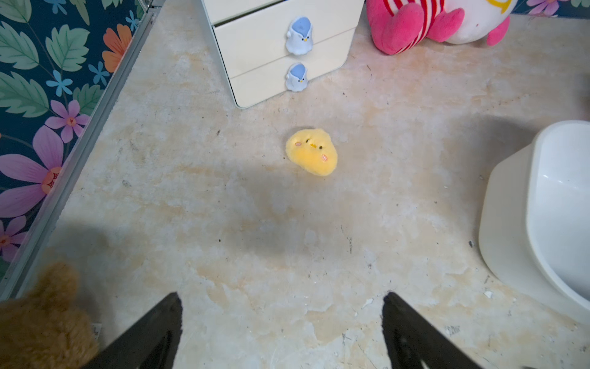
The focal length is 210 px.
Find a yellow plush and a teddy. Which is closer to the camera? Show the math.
Yellow plush: pixel (310, 148), depth ≈ 23.8 cm
Teddy: pixel (46, 329), depth ≈ 16.5 cm
Depths: 16.5 < 23.8
Closer to the camera: teddy
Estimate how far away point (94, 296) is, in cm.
21.7
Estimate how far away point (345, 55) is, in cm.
30.2
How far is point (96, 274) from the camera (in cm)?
22.5
